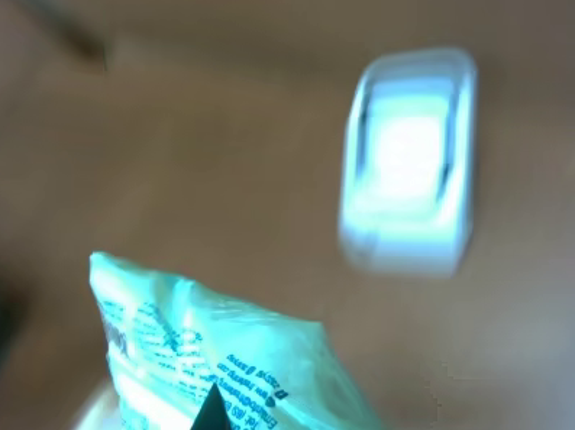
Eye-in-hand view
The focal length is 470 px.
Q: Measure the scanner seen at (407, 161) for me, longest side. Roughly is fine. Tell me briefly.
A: About 20 cm.
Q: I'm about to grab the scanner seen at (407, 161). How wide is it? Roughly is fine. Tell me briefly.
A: Maybe 10 cm.
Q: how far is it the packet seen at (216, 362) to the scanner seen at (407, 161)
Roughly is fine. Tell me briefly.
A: Around 28 cm.
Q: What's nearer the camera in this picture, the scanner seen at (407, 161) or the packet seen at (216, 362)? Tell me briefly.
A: The packet.
